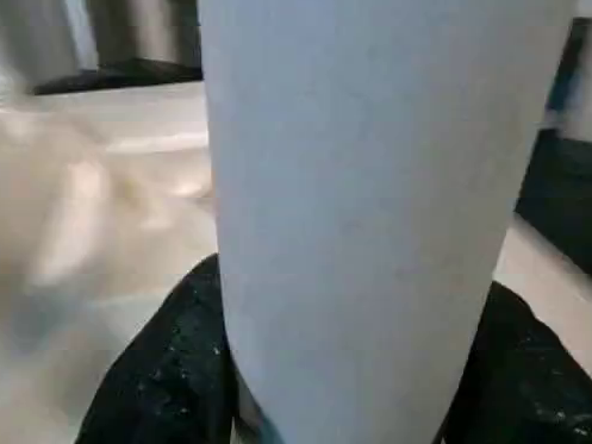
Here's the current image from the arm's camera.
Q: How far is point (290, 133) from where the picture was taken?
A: Roughly 5.1 cm from the viewpoint.
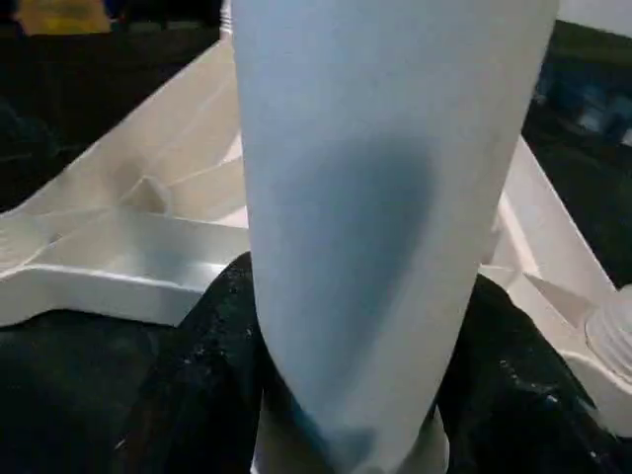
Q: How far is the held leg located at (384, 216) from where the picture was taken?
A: Roughly 5.2 cm from the viewpoint.
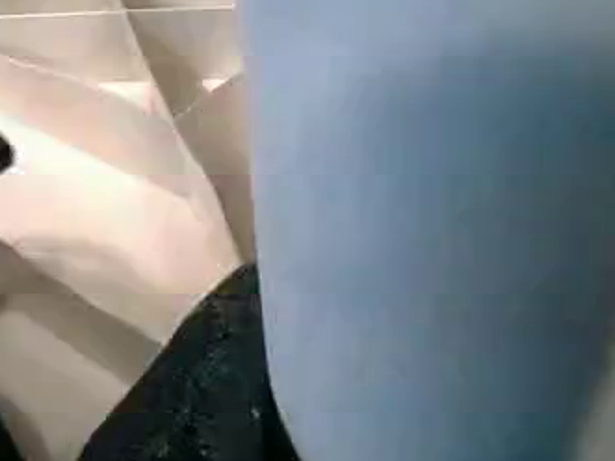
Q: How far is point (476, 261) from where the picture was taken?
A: Roughly 5.2 cm from the viewpoint.
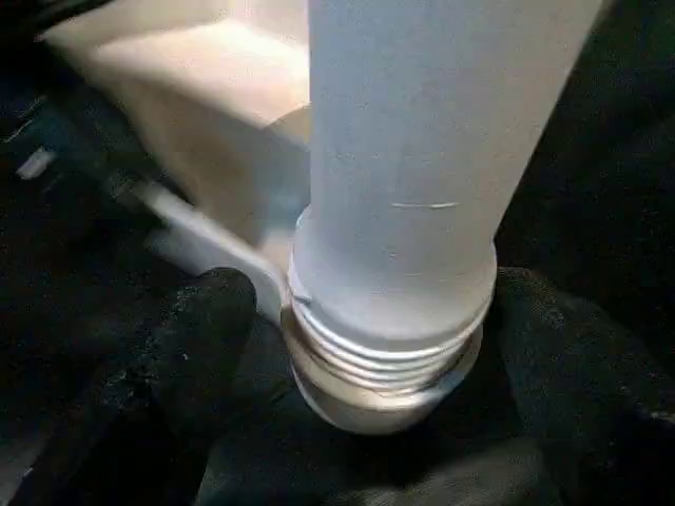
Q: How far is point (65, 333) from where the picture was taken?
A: Roughly 15.1 cm from the viewpoint.
